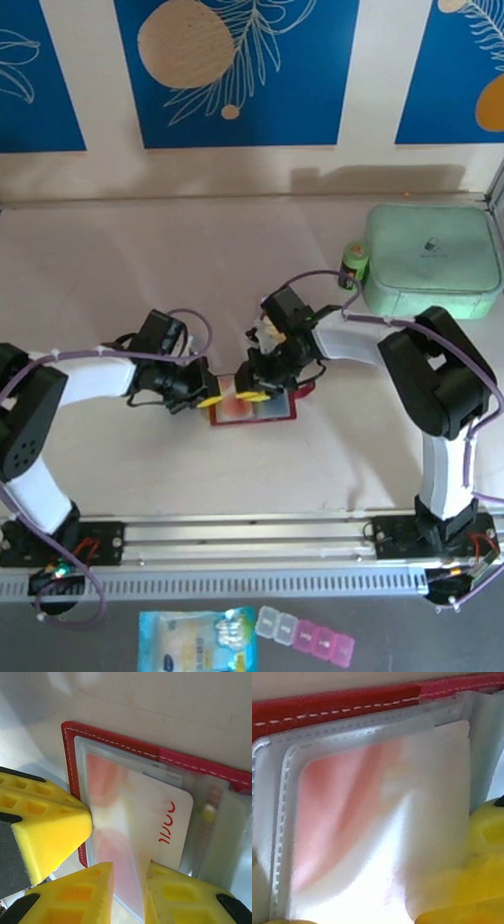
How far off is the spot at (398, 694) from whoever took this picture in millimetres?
Roughly 96 mm.
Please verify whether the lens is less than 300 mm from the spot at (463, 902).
yes
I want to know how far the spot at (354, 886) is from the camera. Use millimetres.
The depth is 104 mm.
